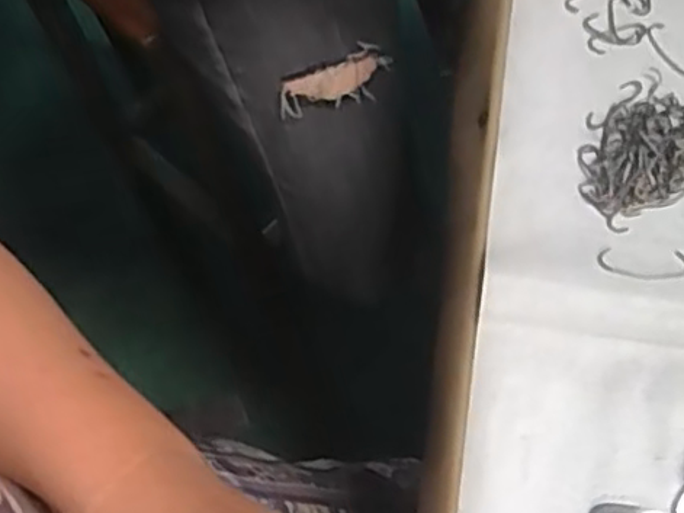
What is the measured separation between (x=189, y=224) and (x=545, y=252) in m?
0.894

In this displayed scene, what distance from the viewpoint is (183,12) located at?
637 mm

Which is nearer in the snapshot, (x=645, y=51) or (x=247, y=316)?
(x=645, y=51)

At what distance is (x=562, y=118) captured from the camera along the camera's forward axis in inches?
17.46

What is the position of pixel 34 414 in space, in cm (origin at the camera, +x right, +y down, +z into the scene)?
(-9.8, 5.2, 27.1)

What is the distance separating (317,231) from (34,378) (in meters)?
0.414

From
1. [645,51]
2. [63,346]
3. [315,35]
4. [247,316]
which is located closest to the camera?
[63,346]

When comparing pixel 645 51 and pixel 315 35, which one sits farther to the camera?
pixel 315 35

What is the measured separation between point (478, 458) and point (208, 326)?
90.1cm

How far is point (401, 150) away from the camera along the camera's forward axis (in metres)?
0.634

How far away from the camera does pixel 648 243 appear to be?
412 mm

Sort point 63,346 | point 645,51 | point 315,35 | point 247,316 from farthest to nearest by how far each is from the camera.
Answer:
point 247,316
point 315,35
point 645,51
point 63,346

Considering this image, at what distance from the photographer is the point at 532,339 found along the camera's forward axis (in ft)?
1.298

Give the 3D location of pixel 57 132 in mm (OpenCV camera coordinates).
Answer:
(-420, -178, 1308)

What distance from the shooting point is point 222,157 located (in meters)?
1.175

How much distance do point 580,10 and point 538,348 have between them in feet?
0.659

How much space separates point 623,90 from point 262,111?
28.8cm

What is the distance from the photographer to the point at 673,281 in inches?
15.85

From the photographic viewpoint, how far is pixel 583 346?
0.394 meters

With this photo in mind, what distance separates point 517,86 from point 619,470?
0.707ft

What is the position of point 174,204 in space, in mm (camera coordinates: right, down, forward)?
(-240, -72, 1246)

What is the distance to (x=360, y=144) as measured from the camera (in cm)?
63.4
